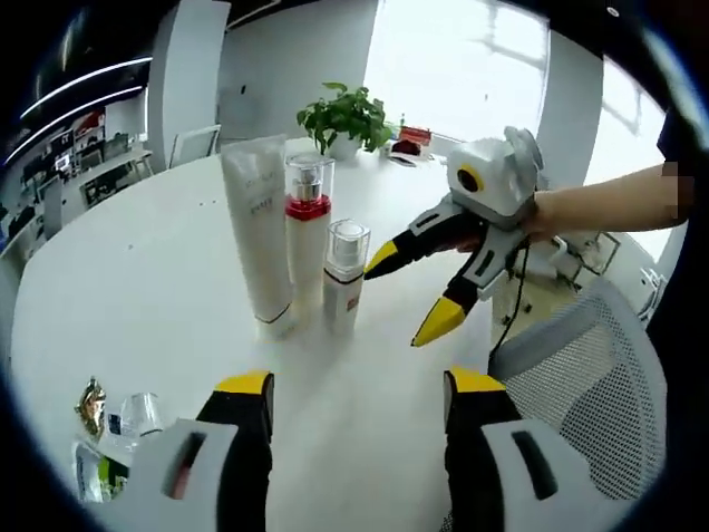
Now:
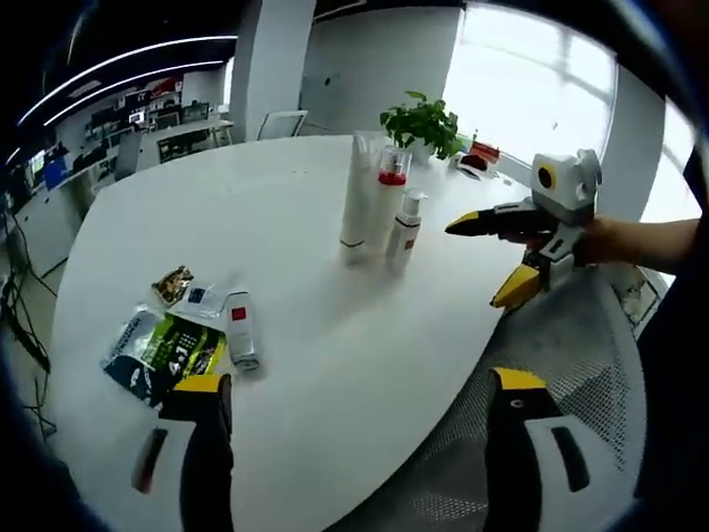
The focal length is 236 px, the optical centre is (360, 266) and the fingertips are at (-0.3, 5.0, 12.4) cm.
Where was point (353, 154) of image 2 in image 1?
[228, 191]
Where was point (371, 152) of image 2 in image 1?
[264, 176]
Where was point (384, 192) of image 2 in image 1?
[300, 228]
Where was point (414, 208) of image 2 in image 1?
[350, 253]
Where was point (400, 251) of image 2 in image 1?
[342, 313]
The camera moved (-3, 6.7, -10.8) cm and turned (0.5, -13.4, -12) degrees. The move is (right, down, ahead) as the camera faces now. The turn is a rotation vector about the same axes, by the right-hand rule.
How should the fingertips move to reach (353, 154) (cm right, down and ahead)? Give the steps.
In image 1: (228, 191)
Lens distortion: too large to triangulate
Depth by eye ≈ 24.3 cm
Right of the camera ≈ -0.7 cm
Down from the camera ≈ -12.5 cm
From the fingertips = (right, down, depth) - fingertips = (-0.7, -12.5, 24.3) - (-0.3, 5.0, 12.4) = (-0.4, -17.5, 11.9) cm
Between the fingers? no
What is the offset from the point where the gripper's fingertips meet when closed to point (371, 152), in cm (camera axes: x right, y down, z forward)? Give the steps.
In image 1: (264, 176)
Lens distortion: too large to triangulate
Depth by eye ≈ 25.7 cm
Right of the camera ≈ 1.4 cm
Down from the camera ≈ -13.6 cm
From the fingertips = (right, down, depth) - fingertips = (1.4, -13.6, 25.7) - (-0.3, 5.0, 12.4) = (1.7, -18.6, 13.3) cm
Between the fingers? no
